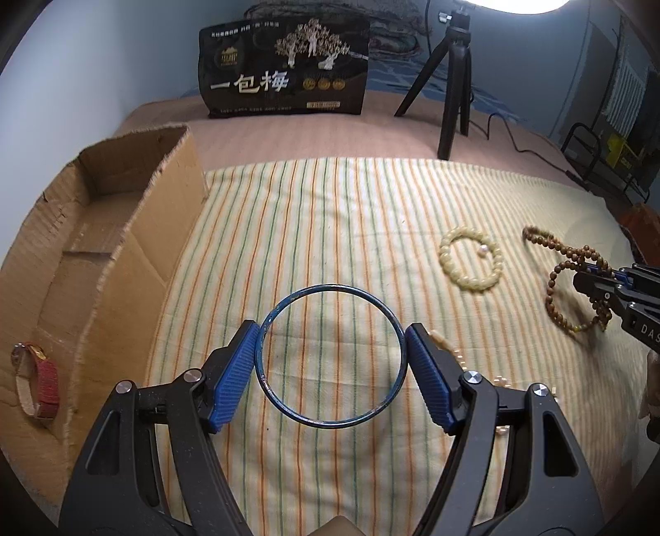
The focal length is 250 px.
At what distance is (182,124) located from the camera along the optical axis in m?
0.14

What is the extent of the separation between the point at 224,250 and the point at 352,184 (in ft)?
0.39

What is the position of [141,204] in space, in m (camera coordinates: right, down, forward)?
(-0.094, -0.028, 0.098)

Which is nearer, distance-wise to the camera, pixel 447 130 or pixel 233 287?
pixel 233 287

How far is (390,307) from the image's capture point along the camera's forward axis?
0.14 metres

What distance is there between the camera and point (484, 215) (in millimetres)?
200

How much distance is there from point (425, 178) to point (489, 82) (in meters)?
1.58

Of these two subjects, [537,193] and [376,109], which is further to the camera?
[376,109]

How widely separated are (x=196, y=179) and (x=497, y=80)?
5.825 ft

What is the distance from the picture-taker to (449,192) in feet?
0.70

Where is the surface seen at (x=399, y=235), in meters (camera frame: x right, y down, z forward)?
(0.049, -0.018, 0.179)

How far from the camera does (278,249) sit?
166 millimetres

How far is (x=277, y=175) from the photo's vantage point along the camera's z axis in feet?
0.70

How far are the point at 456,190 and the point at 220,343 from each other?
0.764 feet

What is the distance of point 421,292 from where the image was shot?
0.496ft

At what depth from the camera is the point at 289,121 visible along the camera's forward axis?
11.50 inches

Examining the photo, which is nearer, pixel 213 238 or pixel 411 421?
pixel 411 421
